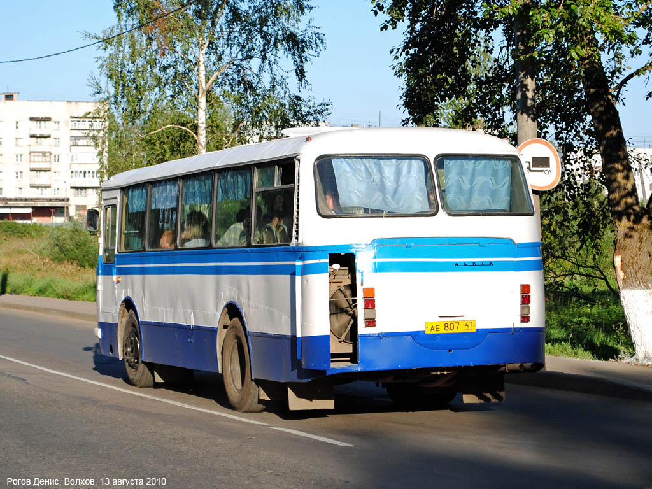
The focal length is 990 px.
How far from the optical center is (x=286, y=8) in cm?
3456

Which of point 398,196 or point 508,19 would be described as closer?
point 398,196

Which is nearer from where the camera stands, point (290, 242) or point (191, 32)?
point (290, 242)

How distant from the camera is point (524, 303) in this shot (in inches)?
373

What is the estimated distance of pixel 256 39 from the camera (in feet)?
113

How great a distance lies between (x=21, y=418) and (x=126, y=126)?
23.7 meters

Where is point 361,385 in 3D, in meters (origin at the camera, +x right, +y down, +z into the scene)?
(0.48, 1.88, 13.20)

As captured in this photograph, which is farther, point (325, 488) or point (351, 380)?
point (351, 380)

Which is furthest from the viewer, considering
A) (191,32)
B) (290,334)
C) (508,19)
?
(191,32)

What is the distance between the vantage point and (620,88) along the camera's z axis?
1436 cm

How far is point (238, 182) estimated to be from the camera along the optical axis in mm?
10555

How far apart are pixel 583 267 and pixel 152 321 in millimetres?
8207

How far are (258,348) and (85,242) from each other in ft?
126

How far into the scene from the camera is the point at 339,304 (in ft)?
30.0

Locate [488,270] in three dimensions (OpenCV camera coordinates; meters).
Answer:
(1.53, 0.24, 9.34)

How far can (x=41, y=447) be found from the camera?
819 centimetres

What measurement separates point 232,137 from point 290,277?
24.8m

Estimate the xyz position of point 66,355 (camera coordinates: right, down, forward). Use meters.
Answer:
(-4.52, 1.94, 17.28)

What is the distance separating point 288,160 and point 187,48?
24.1 metres

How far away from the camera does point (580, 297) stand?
59.0ft

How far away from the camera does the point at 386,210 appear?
923 cm

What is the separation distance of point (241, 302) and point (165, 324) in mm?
2307

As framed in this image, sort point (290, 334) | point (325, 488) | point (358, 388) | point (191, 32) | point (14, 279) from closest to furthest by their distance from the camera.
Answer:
point (325, 488)
point (290, 334)
point (358, 388)
point (191, 32)
point (14, 279)
